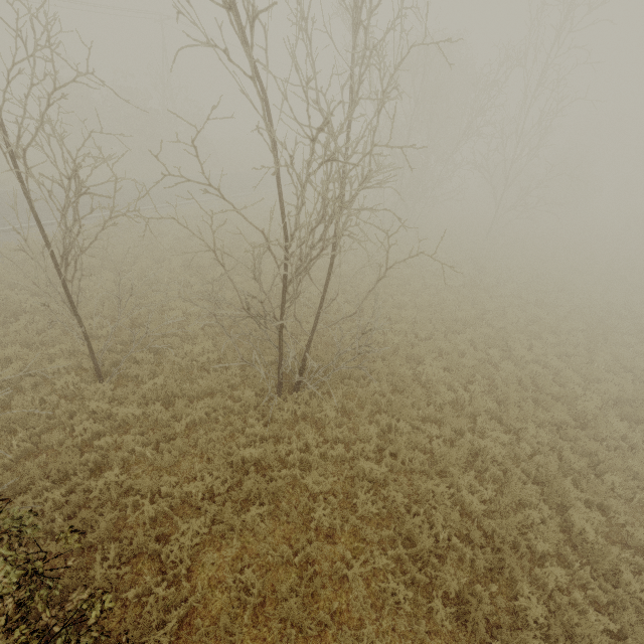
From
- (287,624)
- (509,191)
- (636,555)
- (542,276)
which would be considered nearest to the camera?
(287,624)

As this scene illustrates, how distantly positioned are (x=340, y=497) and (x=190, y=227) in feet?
57.1

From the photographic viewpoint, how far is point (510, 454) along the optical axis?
328 inches

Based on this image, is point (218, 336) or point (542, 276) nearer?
point (218, 336)

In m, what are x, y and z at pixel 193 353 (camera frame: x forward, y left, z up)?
(10.20, 4.07, -1.00)

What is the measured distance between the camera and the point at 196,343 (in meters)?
10.7

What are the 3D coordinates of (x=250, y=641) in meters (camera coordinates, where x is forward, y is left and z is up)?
(5.18, 1.16, -5.14)

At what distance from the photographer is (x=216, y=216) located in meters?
21.4

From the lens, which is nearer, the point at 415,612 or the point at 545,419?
the point at 415,612

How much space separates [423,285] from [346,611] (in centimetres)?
1413

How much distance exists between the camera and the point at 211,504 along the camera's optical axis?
6672 mm

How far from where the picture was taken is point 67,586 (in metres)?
5.18

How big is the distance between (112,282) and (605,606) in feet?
55.9

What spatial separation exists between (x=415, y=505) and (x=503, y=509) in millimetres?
2146

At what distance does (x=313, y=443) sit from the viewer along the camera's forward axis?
311 inches

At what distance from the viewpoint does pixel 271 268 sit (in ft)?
52.6

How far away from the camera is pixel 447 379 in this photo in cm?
1058

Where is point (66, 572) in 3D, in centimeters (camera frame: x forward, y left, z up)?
(514, 408, -400)

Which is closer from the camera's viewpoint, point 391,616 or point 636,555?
point 391,616

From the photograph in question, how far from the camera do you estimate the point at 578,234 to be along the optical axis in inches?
1128

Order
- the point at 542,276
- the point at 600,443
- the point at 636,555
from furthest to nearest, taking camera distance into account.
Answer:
the point at 542,276 > the point at 600,443 > the point at 636,555

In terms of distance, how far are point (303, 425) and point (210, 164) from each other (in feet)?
114
